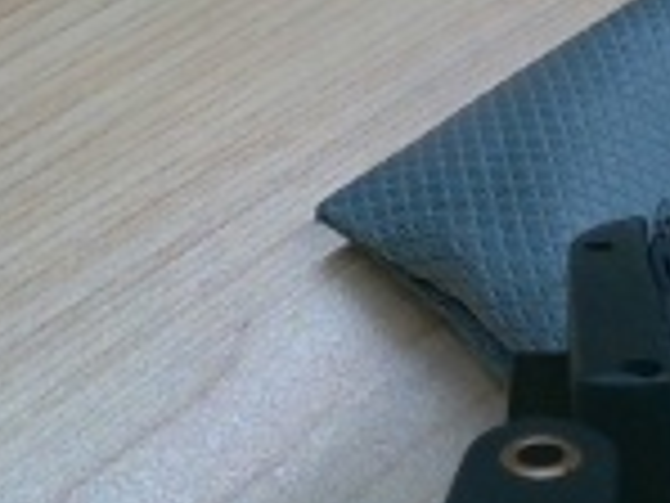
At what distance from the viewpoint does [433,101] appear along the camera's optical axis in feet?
0.566

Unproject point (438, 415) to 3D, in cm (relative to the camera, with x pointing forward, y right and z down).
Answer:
(14.3, 1.5, 2.4)

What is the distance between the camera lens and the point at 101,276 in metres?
0.159

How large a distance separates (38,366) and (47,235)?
0.072ft

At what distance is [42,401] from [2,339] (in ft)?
0.040

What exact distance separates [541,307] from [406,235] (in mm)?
28

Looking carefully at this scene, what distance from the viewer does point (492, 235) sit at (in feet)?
0.384

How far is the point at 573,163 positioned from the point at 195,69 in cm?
8.1

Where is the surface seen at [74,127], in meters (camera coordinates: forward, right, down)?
(0.173, -0.041, -0.020)

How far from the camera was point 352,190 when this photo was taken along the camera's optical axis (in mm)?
147

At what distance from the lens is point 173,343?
0.152m

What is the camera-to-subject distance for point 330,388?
147 mm

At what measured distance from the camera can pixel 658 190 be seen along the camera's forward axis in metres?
0.118

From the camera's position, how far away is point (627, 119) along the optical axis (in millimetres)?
129

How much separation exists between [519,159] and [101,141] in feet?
0.252

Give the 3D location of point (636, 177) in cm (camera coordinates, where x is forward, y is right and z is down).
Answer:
(12.0, 3.8, -0.9)

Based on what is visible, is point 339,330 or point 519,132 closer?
point 519,132

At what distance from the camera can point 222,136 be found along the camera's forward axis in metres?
0.171

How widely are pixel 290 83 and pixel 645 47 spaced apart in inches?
2.48
